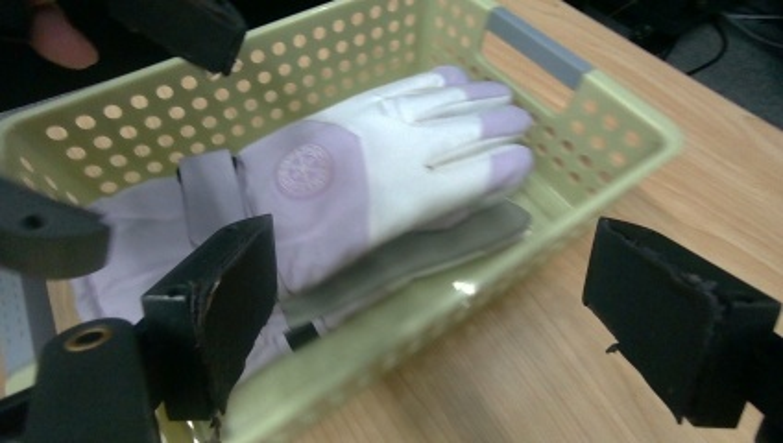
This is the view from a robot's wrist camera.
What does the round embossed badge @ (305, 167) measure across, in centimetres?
2.7

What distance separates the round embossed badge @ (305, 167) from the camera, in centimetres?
20.1

